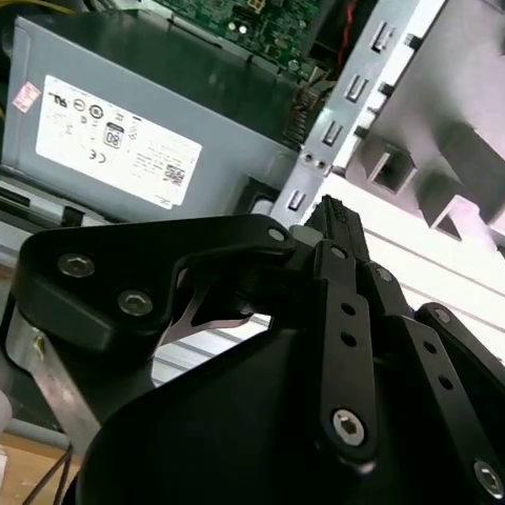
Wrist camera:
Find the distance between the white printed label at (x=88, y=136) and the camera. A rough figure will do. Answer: 21 cm
